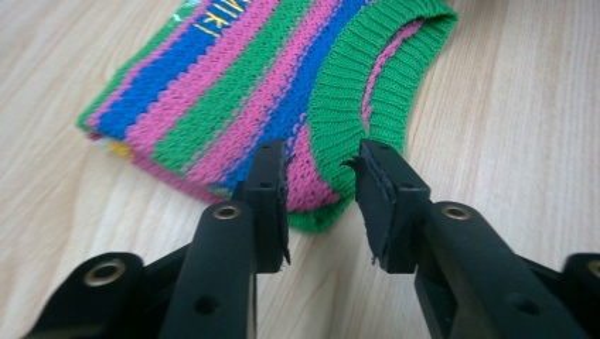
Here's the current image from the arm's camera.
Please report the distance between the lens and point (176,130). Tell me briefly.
Point (176,130) lies at roughly 0.136 metres from the camera.

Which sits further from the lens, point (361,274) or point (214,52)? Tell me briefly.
Given point (214,52) and point (361,274), the farther one from the lens is point (214,52).

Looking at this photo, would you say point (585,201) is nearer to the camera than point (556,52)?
Yep.

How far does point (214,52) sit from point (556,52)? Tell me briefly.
Measured point to point, point (556,52) and point (214,52) are 0.171 metres apart.

